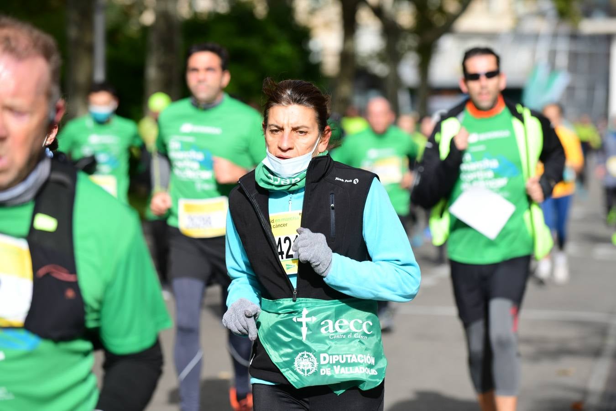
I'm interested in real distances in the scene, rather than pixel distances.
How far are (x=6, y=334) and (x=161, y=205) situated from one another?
3.82 metres

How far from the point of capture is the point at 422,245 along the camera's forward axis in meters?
16.8

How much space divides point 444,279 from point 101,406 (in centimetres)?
1044

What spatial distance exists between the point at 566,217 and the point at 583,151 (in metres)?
20.2

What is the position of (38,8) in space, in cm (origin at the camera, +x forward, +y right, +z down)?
(2494, -669, -488)

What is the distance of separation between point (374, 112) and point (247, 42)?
50.6 ft

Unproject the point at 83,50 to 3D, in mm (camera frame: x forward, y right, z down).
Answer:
(20078, -4482, -3105)

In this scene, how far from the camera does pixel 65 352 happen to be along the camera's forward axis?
237 centimetres

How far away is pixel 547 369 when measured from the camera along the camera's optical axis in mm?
7547

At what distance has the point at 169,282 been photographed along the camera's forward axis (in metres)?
11.0

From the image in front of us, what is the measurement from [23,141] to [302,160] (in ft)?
4.79

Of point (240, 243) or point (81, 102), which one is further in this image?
point (81, 102)

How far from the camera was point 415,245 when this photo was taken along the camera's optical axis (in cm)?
1645

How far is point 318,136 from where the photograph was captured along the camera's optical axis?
361cm

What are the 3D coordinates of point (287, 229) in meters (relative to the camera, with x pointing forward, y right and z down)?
(3.55, -0.07, 0.09)

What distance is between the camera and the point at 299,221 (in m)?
3.53

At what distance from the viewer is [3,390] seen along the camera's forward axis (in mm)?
2348

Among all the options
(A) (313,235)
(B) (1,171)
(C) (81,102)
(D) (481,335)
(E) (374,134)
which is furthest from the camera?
(C) (81,102)

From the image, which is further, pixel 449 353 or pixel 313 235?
pixel 449 353

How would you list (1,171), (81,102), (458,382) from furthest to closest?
(81,102) > (458,382) > (1,171)

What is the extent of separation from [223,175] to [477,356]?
1.78 meters

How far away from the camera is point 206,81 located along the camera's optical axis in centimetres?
610

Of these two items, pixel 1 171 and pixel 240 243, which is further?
pixel 240 243
